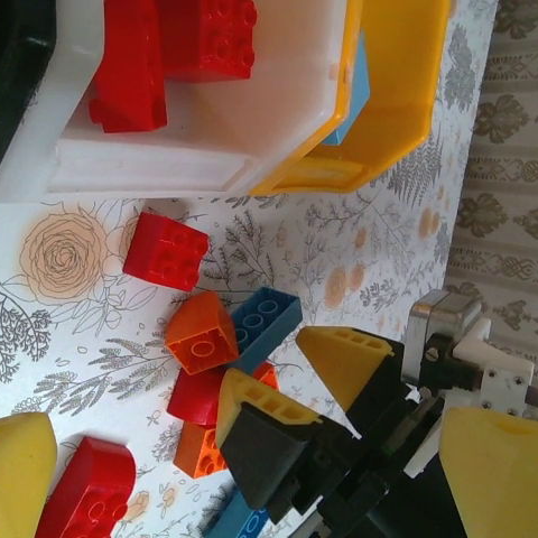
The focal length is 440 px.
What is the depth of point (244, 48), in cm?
18.4
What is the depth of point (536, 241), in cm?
62.3
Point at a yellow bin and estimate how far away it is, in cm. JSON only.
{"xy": [404, 30], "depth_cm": 26.3}
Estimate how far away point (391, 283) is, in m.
0.496
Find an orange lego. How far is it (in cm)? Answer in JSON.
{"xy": [202, 341], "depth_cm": 23.9}
